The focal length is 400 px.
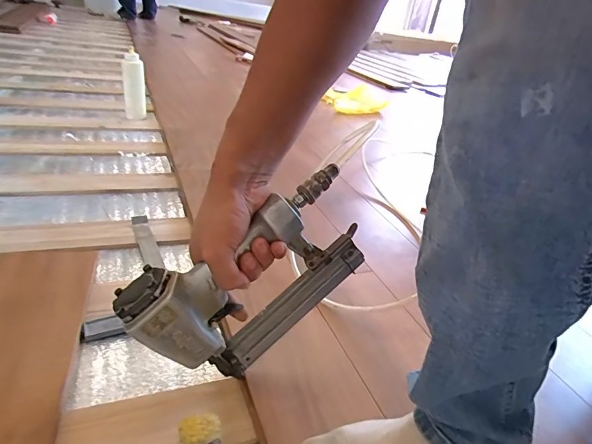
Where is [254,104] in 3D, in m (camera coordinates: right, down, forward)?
(-0.037, -0.107, 0.364)

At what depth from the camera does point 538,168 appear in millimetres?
230

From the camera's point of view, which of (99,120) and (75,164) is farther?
(99,120)

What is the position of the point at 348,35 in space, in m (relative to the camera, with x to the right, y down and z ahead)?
(0.047, -0.168, 0.361)

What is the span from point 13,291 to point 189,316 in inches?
11.64

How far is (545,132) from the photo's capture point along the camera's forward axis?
214mm

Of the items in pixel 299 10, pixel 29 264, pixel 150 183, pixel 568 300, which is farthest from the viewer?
pixel 150 183

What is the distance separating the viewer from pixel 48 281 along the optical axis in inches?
22.02

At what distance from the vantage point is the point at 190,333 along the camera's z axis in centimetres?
39.1

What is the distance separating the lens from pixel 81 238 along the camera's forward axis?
667mm

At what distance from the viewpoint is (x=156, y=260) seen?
2.129ft

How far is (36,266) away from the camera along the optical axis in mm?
568

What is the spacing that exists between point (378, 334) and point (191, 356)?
0.894 feet

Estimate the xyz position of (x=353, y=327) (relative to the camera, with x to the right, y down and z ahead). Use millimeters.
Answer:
(80, 148, 563)

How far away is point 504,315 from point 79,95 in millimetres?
1412

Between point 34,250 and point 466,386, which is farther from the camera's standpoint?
point 34,250

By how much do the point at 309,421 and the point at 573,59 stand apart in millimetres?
392

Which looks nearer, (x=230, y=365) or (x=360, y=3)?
(x=360, y=3)

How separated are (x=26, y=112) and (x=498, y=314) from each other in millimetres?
1250

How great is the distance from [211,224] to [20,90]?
121.7 cm

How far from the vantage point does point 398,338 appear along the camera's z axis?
1.826 feet

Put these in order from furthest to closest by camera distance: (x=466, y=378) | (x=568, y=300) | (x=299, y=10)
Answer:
(x=299, y=10) > (x=466, y=378) > (x=568, y=300)

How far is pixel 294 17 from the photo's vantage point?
1.122 feet
